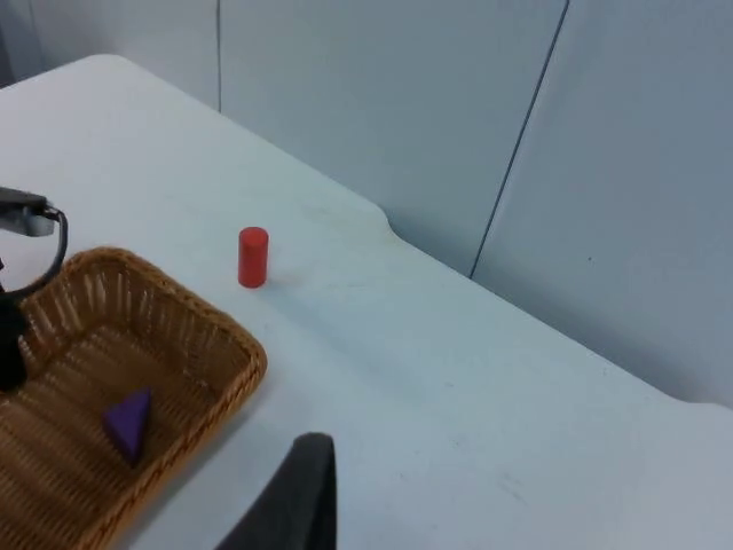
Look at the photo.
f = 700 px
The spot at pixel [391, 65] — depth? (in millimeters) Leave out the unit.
736
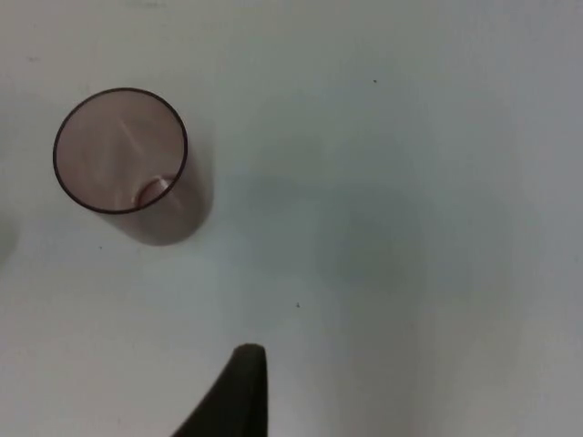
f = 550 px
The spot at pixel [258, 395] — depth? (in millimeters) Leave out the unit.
93
